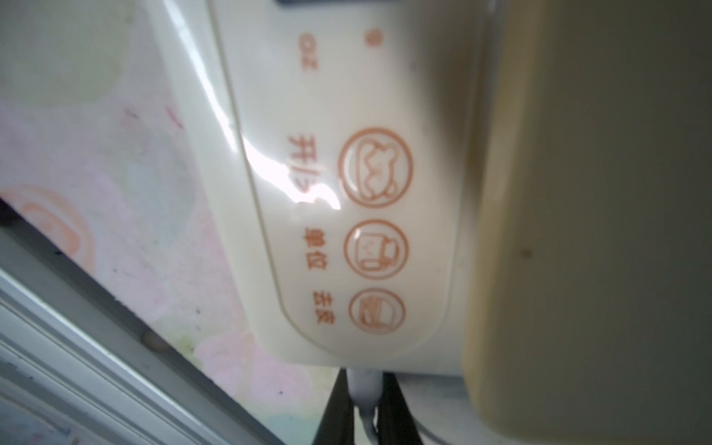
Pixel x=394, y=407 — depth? 7 centimeters
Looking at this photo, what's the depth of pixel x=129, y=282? 9 centimeters
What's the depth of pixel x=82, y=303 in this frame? 11 centimeters
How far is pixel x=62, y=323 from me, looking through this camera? 10 centimeters
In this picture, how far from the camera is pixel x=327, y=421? 7 centimeters
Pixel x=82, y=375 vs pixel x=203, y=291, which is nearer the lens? pixel x=203, y=291
